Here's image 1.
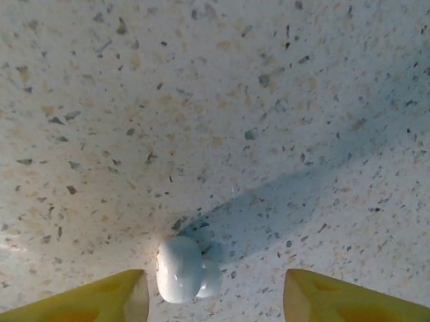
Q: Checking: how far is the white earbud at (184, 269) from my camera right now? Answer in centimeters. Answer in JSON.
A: {"estimate_cm": 10.3}
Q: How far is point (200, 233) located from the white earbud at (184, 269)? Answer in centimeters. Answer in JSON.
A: {"estimate_cm": 1.6}
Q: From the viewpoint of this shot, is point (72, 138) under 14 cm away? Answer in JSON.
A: {"estimate": true}
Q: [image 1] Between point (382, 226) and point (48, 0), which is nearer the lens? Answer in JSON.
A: {"estimate": "point (48, 0)"}
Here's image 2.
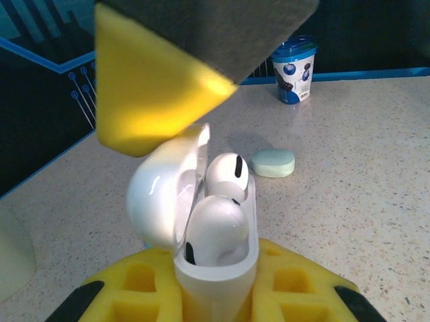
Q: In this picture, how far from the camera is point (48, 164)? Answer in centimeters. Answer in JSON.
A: {"estimate_cm": 56.2}
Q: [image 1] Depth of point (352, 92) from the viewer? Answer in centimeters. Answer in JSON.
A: {"estimate_cm": 11.7}
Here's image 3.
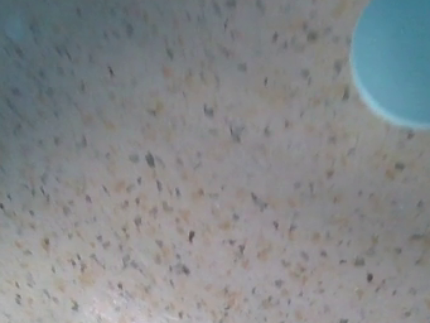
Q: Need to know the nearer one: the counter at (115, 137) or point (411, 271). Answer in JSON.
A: {"estimate": "point (411, 271)"}
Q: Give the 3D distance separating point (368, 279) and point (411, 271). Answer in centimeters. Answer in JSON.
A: {"estimate_cm": 1.3}
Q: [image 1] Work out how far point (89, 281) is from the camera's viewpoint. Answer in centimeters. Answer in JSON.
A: {"estimate_cm": 10.7}
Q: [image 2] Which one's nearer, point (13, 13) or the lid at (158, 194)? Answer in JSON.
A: {"estimate": "lid at (158, 194)"}
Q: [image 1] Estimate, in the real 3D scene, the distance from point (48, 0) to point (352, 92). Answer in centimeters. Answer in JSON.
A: {"estimate_cm": 9.4}
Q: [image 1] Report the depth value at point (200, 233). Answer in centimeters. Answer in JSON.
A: {"estimate_cm": 11.6}
